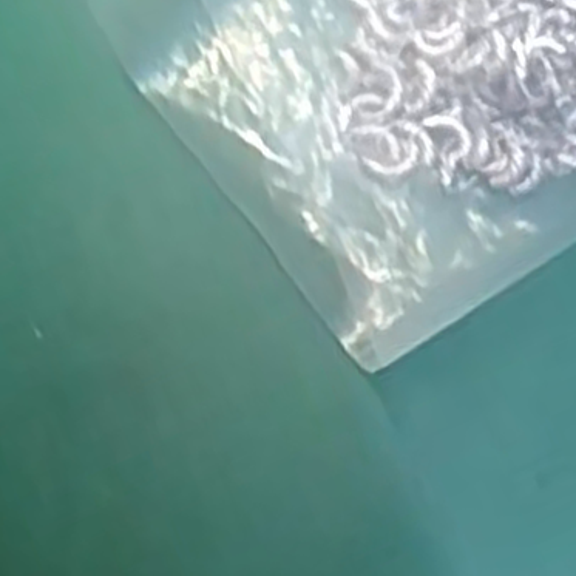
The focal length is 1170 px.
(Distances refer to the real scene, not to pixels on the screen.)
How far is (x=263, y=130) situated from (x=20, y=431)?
89 mm

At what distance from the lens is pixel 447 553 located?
0.863ft

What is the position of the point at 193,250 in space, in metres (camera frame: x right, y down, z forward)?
(-0.022, -0.009, 0.281)

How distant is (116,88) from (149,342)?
6.3cm

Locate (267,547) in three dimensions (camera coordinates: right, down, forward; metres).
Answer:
(-0.004, 0.056, 0.267)

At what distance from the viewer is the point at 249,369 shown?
0.28m

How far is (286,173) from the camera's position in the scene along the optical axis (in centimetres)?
28.4

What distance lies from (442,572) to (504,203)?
8.5 cm

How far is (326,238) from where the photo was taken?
0.28m

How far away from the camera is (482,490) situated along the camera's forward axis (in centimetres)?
26.5

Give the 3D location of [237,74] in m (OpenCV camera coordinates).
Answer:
(-0.013, -0.053, 0.291)

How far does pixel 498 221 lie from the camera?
0.911 ft

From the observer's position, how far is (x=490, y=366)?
0.872 ft

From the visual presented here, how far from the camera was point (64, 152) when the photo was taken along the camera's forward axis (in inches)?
11.47

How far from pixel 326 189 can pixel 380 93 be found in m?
0.03

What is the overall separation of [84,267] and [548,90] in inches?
4.64

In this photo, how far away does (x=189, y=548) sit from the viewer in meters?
0.27

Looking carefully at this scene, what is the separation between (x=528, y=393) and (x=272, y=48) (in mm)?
106
